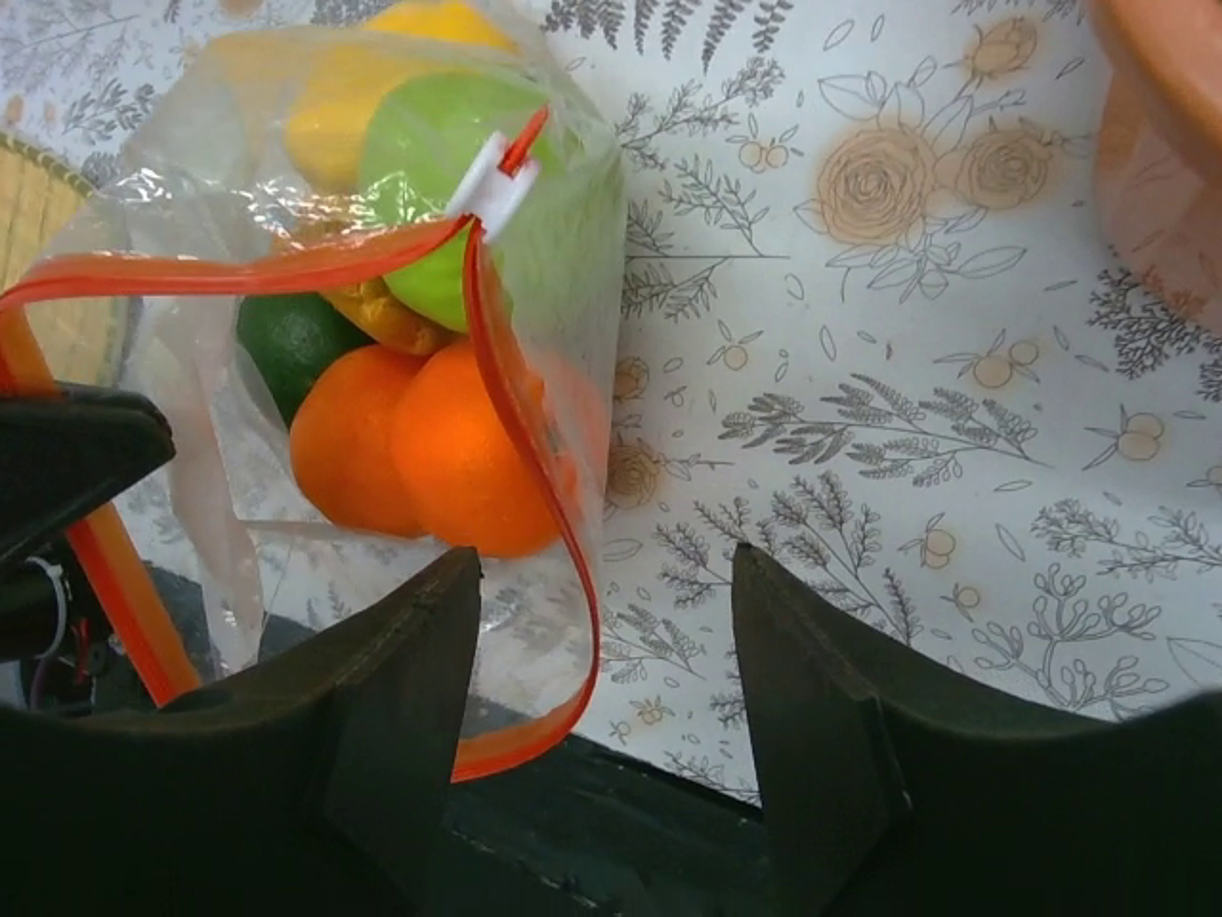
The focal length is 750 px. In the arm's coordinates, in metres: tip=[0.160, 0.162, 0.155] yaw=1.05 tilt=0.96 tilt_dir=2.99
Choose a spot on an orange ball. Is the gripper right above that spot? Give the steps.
Orange ball: at (346, 472)
Going straight down, the gripper lands at: (789, 516)
Error right in the image ≈ -0.144 m
Error up in the image ≈ 0.016 m
Image right, in the arm's axes = (cos(yaw), sin(yaw)) = (cos(1.05), sin(1.05)) = (0.498, 0.867)
Image up, in the arm's axes = (-sin(yaw), cos(yaw)) = (-0.867, 0.498)
Move = error right · image right + error up · image up = -0.144 · (0.498, 0.867) + 0.016 · (-0.867, 0.498) = (-0.086, -0.117) m
Target = tip + move = (0.160, 0.162) + (-0.086, -0.117) = (0.074, 0.045) m
Length of the move = √((-0.086)² + (-0.117)²) = 0.145 m
Lined up (within 0.02 m)? 0.145 ≥ 0.02, so no
